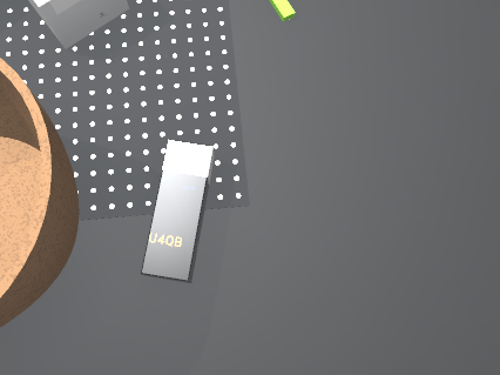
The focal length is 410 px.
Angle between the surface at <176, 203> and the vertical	90 deg
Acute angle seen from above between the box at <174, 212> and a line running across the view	82 deg
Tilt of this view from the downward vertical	16 deg
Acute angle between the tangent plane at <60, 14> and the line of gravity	0 deg
